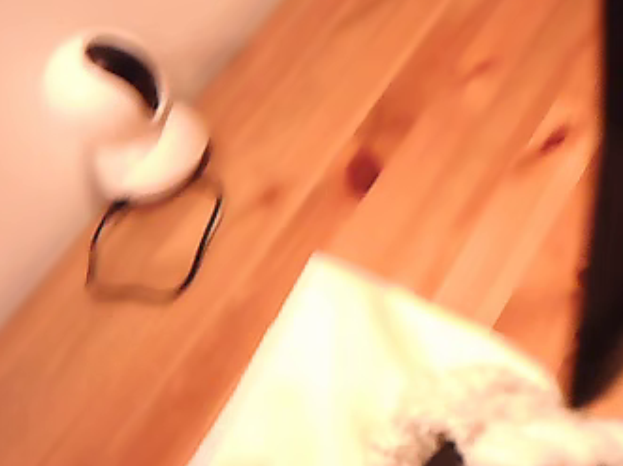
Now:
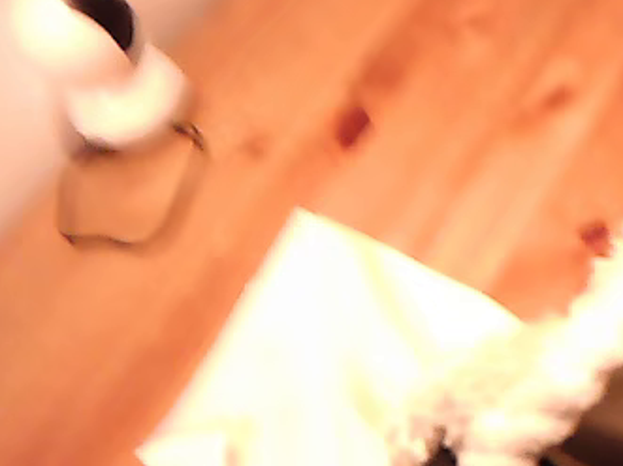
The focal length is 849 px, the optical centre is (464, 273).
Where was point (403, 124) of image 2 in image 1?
[412, 169]
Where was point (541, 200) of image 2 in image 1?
[545, 238]
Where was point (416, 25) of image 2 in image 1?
[424, 72]
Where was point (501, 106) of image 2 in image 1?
[506, 147]
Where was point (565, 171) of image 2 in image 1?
[568, 209]
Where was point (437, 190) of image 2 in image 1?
[445, 232]
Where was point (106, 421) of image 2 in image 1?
out of view
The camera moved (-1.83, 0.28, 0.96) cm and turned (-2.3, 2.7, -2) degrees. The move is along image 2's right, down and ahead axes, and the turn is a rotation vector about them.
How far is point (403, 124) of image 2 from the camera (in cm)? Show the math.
In image 1: (412, 169)
Lens distortion: small
Corrected for the turn = (412, 169) rotated by (2.3, -2.7, 2) degrees = (376, 131)
Shift in x = 376 - 403 = -27 px
Pixels from centre = 376 - 464 = -88 px
Depth = (focal length × move right - pixels from centre × move ahead) / shift = (849 × (-1.83) - (-88) × 0.96) / (-27) = (-1553.67 - (-84.48)) / (-27) = -1469.19 / (-27) = 54.4 cm
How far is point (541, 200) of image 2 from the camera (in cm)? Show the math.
In image 1: (545, 238)
Lens distortion: small
Corrected for the turn = (545, 238) rotated by (2.3, -2.7, 2) degrees = (507, 206)
Shift in x = 507 - 541 = -34 px
Pixels from centre = 507 - 464 = 43 px
Depth = (focal length × move right - pixels from centre × move ahead) / shift = (849 × (-1.83) - 43 × 0.96) / (-34) = (-1553.67 - 41.28) / (-34) = -1594.95 / (-34) = 46.9 cm
